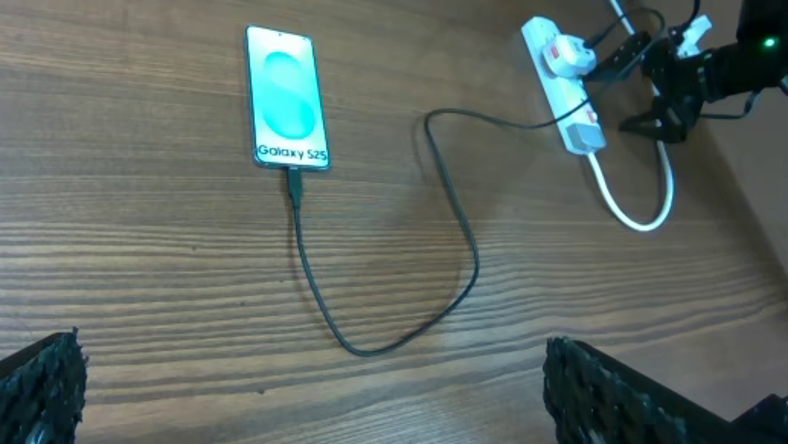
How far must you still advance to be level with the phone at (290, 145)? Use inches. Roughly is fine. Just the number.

13

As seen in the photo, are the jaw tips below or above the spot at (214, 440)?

above

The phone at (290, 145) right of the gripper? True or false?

false

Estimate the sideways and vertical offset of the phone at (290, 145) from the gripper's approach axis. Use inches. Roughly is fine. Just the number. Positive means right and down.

[-1, 3]

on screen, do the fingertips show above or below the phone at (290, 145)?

below

